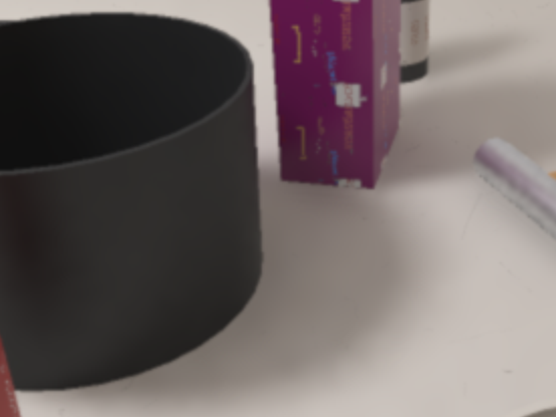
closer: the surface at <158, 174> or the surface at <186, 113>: The surface at <158, 174>.
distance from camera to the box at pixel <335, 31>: 53.3 centimetres.
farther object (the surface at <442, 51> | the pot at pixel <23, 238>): The surface at <442, 51>.
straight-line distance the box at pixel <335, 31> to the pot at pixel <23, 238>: 23.0 centimetres.
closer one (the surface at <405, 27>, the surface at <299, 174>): The surface at <299, 174>.
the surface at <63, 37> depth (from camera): 54.8 centimetres.
